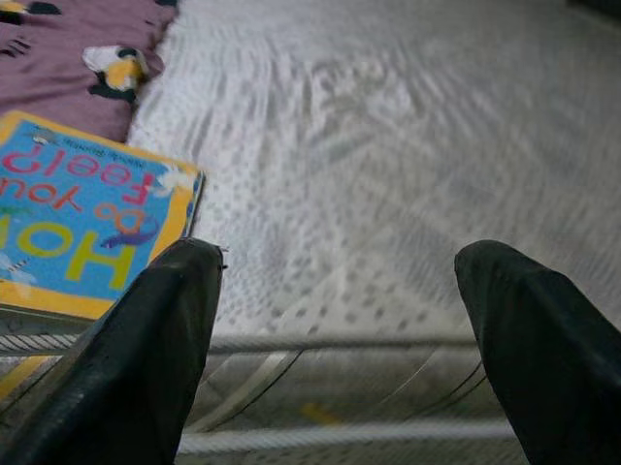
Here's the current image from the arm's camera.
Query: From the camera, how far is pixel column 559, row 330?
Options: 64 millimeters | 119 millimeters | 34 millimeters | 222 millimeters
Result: 64 millimeters
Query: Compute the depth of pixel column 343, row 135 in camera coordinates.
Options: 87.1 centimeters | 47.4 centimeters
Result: 47.4 centimeters
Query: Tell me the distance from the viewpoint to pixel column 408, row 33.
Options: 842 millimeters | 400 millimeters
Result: 842 millimeters
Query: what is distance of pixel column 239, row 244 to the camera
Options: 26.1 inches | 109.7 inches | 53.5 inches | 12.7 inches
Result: 12.7 inches
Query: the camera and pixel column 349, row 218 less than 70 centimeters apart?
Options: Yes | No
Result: Yes
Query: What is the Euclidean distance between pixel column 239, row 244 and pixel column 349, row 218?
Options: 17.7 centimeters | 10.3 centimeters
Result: 10.3 centimeters
